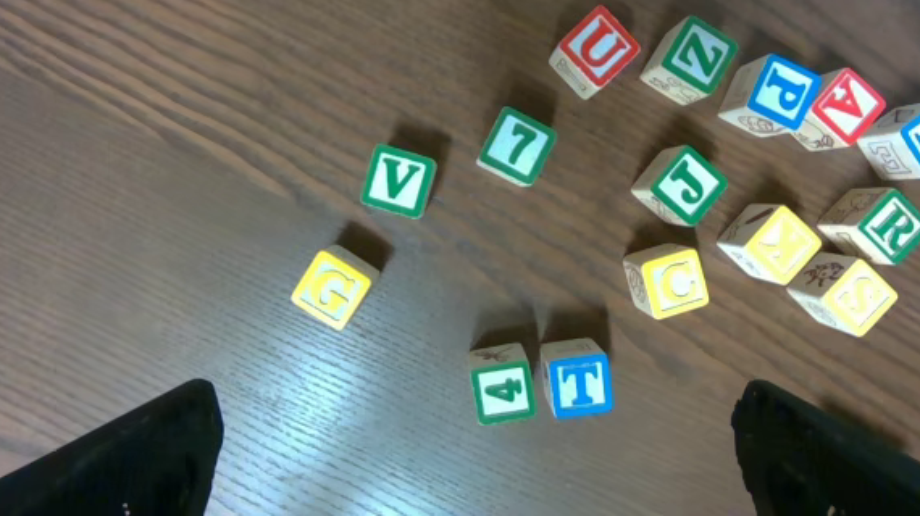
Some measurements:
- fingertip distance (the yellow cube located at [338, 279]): 17.4 cm
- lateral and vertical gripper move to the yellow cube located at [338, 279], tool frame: left 6.6 cm / down 6.4 cm
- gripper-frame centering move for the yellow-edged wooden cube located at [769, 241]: right 14.9 cm / down 5.0 cm
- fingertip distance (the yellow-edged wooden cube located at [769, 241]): 22.5 cm
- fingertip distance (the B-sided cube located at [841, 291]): 25.3 cm
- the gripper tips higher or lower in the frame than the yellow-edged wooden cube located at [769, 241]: lower
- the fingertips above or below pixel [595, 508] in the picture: above
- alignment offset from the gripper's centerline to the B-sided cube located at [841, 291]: right 18.8 cm / down 7.4 cm
